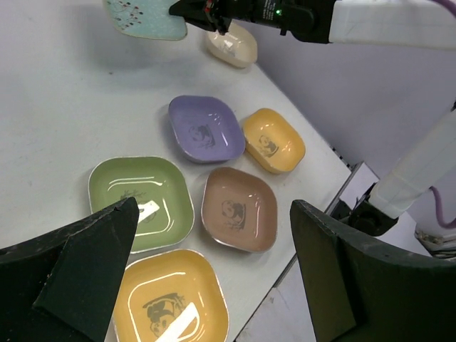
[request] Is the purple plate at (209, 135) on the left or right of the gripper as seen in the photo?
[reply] Left.
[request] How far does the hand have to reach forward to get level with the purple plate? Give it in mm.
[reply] 331 millimetres.
